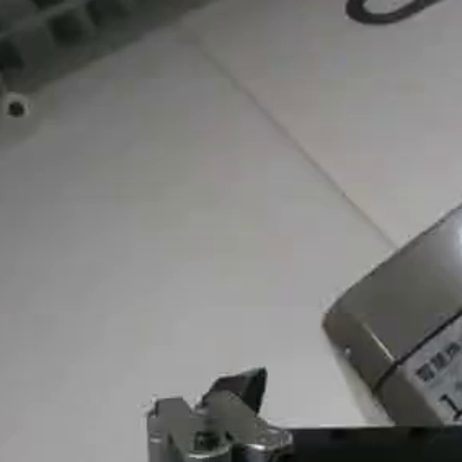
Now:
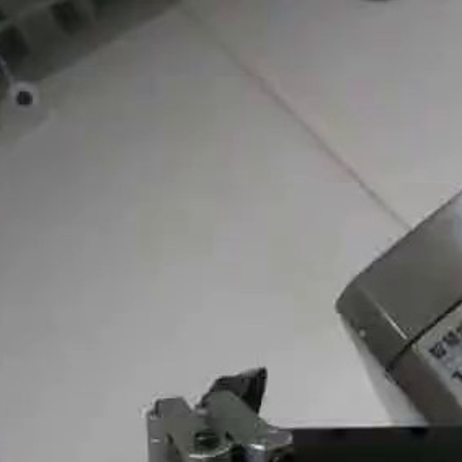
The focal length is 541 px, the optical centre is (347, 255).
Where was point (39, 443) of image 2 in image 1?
[13, 460]
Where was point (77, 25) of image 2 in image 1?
[73, 39]
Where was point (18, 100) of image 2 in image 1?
[10, 110]
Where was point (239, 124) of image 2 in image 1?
[231, 142]
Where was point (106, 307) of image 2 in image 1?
[89, 322]
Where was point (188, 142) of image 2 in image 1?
[180, 158]
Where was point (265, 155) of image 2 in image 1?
[256, 173]
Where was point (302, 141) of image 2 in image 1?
[294, 160]
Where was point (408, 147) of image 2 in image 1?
[400, 169]
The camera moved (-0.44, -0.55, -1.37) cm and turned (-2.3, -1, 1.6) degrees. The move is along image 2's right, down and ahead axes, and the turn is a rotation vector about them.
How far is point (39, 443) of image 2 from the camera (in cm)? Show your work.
In image 1: (13, 460)
Lens distortion: too large to triangulate
Estimated depth ≈ 161.5 cm
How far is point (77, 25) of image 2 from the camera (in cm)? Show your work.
In image 1: (73, 39)
Lens distortion: small
With the camera's turn undone = (73, 39) rotated by (2.3, 1, -1.6) degrees = (74, 23)
Disparity in x = 74 - 77 = -3 px, too small to triangulate
Estimated depth ≈ 271.3 cm
